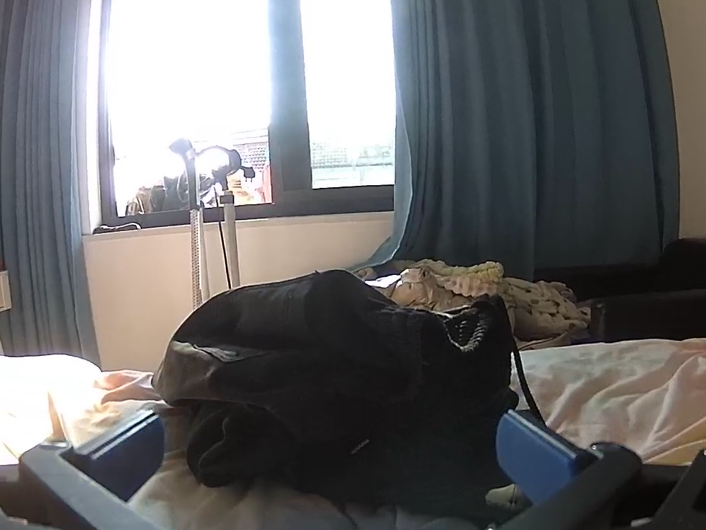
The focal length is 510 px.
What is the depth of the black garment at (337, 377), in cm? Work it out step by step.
Physical span ≈ 20.5 cm
Opposite edges: (323, 494), (351, 275)
Span in the image = √((351 − 323)² + (494 − 275)²) = 221 px
Distance = focal length × physical span / span in the image = 510 × 20.5 / 221 = 47.3 cm
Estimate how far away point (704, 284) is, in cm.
140.2
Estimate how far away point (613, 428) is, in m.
0.53
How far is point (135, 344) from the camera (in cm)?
193.7
